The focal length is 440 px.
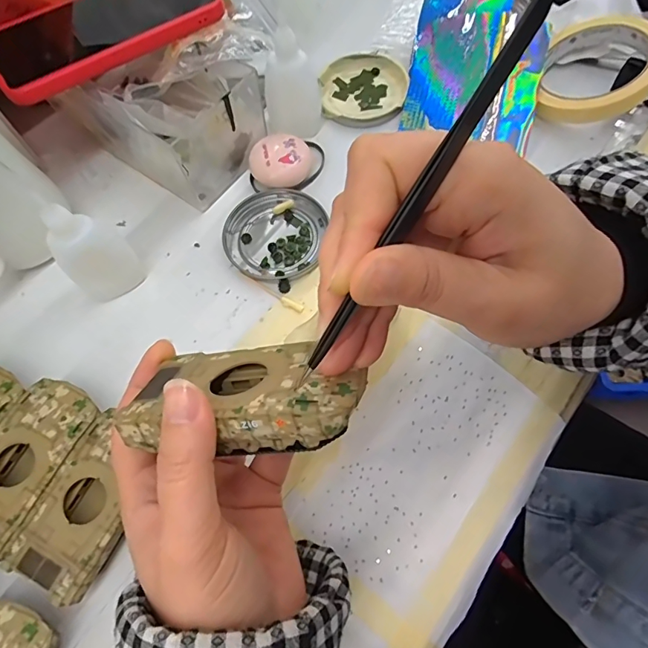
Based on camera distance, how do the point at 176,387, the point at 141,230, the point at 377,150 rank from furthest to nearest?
1. the point at 141,230
2. the point at 176,387
3. the point at 377,150

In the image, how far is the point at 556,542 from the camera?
397 millimetres

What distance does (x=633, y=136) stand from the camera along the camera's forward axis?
0.356 m

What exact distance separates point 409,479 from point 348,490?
0.120ft

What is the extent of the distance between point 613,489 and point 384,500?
27.7 centimetres

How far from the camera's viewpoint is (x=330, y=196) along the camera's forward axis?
338mm

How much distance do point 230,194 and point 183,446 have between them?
0.254m

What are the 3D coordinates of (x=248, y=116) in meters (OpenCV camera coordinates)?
(-0.058, -0.160, 0.337)

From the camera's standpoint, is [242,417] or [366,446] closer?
[242,417]

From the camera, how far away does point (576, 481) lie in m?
0.411

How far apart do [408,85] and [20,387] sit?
14.91 inches

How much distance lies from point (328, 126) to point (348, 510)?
0.995ft

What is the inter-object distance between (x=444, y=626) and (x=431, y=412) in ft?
0.374

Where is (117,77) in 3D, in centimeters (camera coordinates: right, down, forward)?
(-16.8, -20.0, 35.6)

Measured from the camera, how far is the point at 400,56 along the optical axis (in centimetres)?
40.2

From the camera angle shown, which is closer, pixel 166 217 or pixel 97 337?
pixel 97 337

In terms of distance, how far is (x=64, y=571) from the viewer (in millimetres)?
231

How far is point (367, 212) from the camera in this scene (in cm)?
13.0

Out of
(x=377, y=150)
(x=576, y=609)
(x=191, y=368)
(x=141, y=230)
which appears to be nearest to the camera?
(x=377, y=150)

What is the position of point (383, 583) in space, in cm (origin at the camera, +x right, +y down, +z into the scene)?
(3.3, 14.3, 24.1)

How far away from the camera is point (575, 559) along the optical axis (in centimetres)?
31.6

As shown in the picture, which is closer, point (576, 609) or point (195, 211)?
point (576, 609)

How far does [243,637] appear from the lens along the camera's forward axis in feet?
0.465
